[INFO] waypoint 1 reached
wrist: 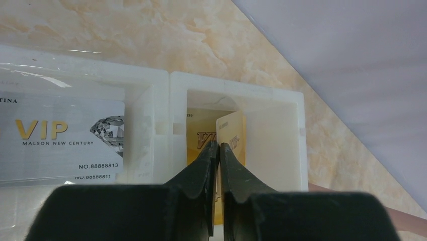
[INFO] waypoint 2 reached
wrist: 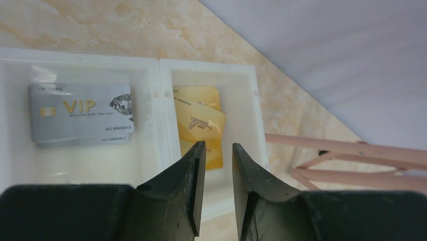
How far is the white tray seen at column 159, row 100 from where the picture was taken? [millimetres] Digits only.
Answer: 202
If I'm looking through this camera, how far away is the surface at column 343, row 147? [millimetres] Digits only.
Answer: 247
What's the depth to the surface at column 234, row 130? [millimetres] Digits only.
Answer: 295
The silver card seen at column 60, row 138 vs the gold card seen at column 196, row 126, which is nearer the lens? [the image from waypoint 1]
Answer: silver card
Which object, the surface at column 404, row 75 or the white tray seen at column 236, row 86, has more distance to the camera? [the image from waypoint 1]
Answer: surface at column 404, row 75
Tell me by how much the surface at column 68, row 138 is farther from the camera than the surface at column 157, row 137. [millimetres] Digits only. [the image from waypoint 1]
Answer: 23
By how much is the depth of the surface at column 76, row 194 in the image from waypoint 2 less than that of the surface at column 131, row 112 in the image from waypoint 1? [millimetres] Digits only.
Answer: 131
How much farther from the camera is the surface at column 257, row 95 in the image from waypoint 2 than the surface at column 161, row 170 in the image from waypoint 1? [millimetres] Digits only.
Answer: 143
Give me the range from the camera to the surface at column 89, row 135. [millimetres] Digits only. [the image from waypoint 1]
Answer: 152
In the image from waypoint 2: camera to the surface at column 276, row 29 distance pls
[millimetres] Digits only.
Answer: 343
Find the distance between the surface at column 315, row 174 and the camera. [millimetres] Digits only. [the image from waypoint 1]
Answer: 309
